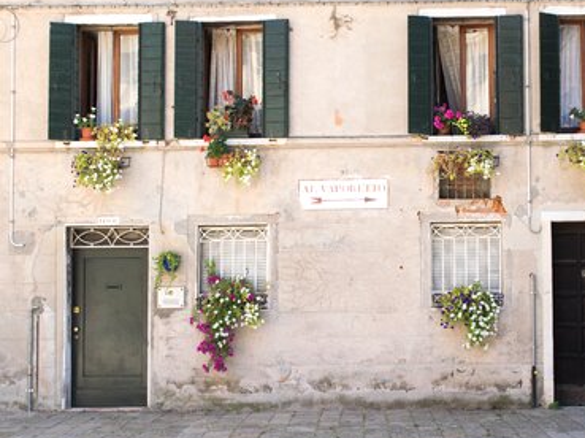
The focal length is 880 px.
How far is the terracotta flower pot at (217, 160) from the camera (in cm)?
1148.4
